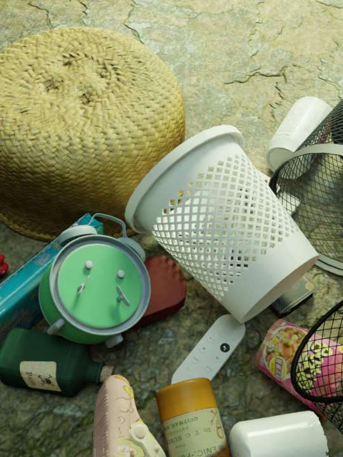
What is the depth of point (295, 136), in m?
0.929
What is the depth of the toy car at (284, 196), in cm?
92.0
